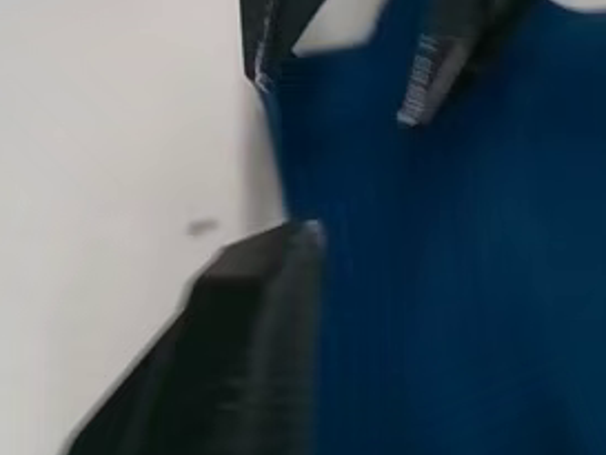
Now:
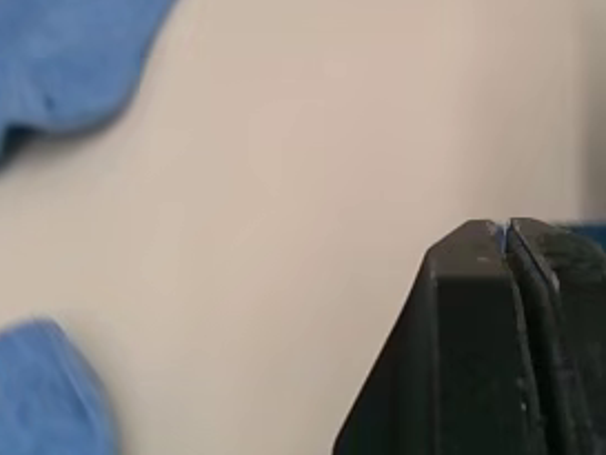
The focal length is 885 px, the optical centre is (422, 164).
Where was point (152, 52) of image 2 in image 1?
out of view
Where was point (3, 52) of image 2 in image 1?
out of view
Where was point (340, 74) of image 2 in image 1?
[31, 74]
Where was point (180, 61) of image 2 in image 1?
out of view
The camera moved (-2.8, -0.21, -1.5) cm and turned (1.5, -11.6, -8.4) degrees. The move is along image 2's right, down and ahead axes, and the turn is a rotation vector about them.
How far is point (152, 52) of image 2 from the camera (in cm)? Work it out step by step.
In image 1: out of view, so can't triangulate
Estimated depth ≈ 30.1 cm
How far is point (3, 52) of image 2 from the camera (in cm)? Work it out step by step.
In image 1: out of view, so can't triangulate
Estimated depth ≈ 30.0 cm
